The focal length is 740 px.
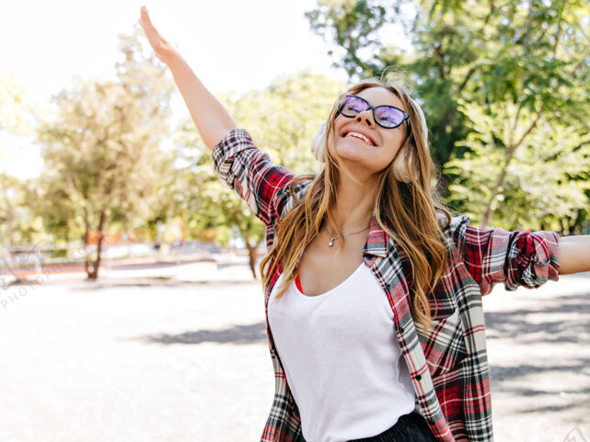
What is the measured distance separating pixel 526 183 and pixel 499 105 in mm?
9945

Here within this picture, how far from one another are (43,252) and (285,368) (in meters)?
45.3

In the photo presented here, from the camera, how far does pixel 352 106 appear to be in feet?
6.85

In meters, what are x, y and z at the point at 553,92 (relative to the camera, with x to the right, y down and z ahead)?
(2.89, -1.44, 8.12)

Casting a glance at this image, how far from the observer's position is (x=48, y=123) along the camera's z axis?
3120 cm

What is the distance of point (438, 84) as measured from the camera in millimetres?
14671

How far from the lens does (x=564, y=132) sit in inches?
738

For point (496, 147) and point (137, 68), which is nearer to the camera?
point (496, 147)

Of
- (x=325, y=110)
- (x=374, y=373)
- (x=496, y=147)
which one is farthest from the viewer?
(x=325, y=110)

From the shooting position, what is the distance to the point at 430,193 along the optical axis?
2071 millimetres

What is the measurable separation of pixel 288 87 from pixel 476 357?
3117 cm

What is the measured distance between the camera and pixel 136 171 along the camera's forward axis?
1247 inches

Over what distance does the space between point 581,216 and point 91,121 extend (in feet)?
82.6

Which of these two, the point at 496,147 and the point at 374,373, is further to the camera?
the point at 496,147

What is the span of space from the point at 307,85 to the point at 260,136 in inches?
238

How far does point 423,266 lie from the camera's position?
1.88 metres

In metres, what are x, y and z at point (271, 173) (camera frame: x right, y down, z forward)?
(-0.07, -0.15, 2.30)

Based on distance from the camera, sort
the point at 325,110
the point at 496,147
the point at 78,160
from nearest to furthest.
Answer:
the point at 496,147 → the point at 325,110 → the point at 78,160

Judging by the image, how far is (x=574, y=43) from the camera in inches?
428

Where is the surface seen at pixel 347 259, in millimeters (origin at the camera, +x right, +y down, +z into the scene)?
(144, 106, 1998)

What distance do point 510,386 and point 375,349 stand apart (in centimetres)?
666

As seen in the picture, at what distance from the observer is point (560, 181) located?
800 inches

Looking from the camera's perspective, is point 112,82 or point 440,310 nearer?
point 440,310
